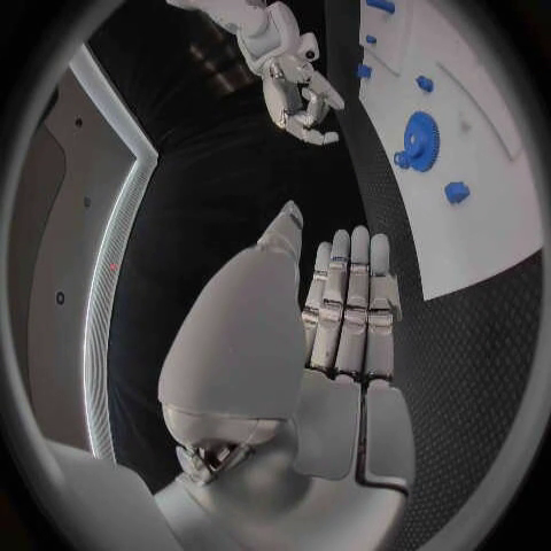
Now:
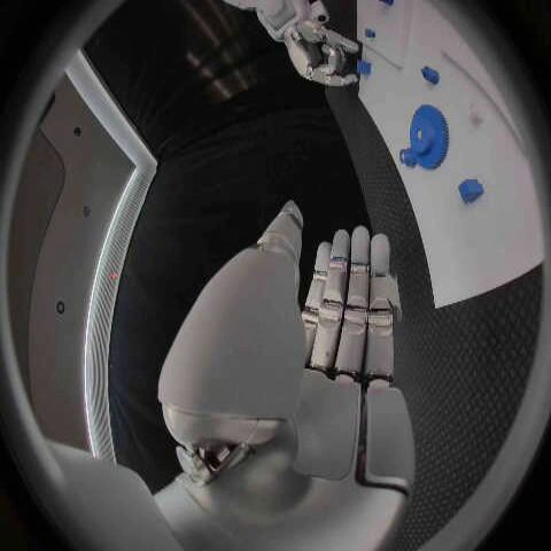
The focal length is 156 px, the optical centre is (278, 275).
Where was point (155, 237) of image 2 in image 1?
[155, 229]
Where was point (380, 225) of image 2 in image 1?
[379, 225]
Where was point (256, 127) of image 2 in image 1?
[258, 123]
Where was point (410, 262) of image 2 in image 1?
[403, 258]
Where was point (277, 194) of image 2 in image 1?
[277, 192]
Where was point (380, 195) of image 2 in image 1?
[377, 195]
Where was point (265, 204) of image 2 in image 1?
[265, 199]
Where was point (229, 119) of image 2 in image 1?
[230, 114]
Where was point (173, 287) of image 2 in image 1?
[173, 279]
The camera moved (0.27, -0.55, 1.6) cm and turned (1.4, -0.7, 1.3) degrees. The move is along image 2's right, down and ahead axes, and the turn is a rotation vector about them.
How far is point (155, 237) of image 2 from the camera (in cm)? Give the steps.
Match in image 1: (155, 229)
Lens distortion: too large to triangulate
Depth ≈ 95.6 cm
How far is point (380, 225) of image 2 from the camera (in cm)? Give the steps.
Match in image 1: (379, 225)
Lens distortion: too large to triangulate
Depth ≈ 28.6 cm
